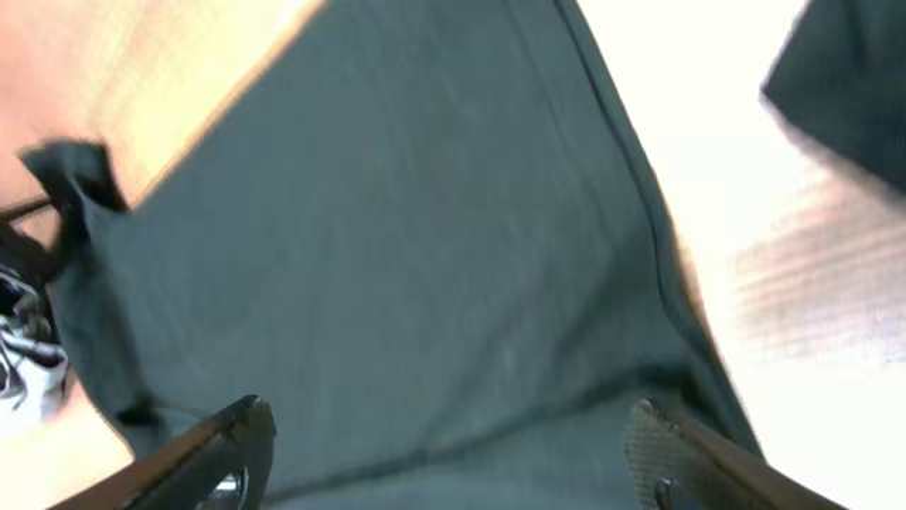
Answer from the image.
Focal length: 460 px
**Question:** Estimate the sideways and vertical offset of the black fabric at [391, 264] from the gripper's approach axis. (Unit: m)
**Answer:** Left: 0.032m, down: 0.038m.

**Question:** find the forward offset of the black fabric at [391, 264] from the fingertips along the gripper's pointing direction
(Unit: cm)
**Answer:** 15.2cm.

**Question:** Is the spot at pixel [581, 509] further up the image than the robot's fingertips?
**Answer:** No.

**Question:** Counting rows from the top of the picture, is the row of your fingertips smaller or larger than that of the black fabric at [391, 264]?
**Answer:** Larger.

